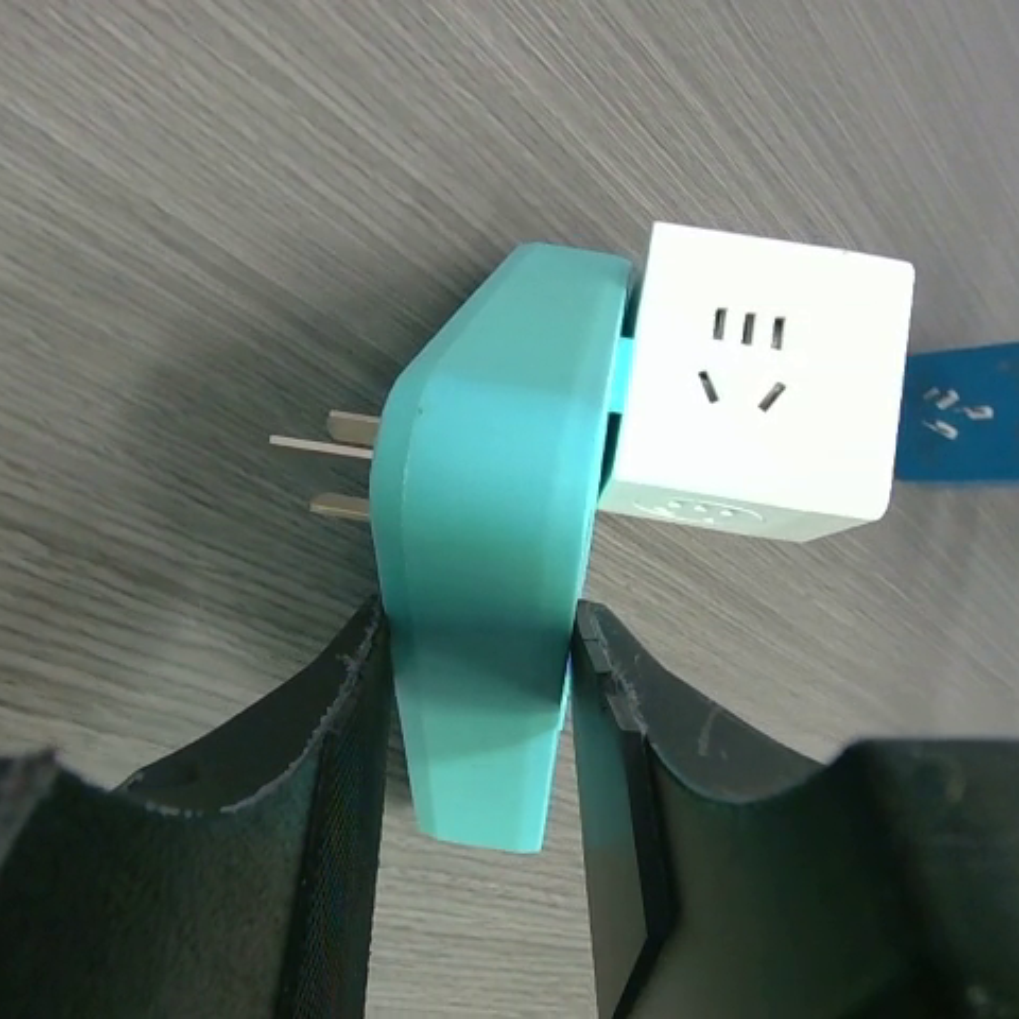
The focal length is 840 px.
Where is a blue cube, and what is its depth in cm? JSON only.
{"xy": [988, 412], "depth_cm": 35.8}
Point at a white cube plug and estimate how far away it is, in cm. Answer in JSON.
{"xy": [763, 404], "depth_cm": 17.3}
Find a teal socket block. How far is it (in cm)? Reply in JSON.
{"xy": [489, 455], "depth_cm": 11.9}
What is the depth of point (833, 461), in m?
0.171
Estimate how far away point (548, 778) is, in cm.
17.0
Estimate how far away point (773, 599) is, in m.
0.322
